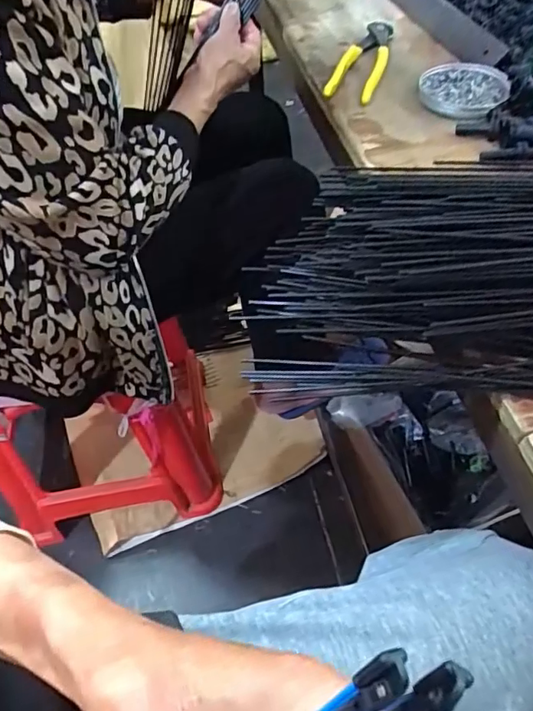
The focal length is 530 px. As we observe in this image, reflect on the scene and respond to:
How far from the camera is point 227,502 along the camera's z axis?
105.0cm

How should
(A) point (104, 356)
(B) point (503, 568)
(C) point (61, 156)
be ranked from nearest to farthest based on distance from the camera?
(B) point (503, 568) → (C) point (61, 156) → (A) point (104, 356)

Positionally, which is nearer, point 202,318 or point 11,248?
point 11,248

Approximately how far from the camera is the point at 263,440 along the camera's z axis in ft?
3.688

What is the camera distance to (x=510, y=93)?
1.682ft

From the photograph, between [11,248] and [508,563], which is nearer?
[508,563]

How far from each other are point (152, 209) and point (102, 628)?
16.71 inches

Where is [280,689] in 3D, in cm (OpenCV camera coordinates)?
(0.5, 11.3, 17.9)

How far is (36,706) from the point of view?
30.7 cm

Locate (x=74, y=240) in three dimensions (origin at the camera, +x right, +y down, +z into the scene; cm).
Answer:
(-17.7, -10.6, 48.9)

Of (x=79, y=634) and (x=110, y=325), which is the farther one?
(x=110, y=325)

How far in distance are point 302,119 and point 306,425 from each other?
50.50 inches

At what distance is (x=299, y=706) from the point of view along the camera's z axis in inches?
6.86

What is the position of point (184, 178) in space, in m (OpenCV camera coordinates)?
(-0.088, -0.191, 0.572)

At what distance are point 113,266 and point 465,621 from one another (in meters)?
0.425

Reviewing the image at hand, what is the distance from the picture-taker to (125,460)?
1.099 meters

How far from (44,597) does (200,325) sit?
103.7 centimetres

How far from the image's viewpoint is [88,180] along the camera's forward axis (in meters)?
0.462

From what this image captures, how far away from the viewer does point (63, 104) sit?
1.394ft

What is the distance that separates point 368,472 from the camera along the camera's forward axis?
898 millimetres

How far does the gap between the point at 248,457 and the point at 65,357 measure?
58.7 cm

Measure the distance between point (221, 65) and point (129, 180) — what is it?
0.196 m

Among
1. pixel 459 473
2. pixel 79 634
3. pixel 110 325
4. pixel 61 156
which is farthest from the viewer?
pixel 459 473
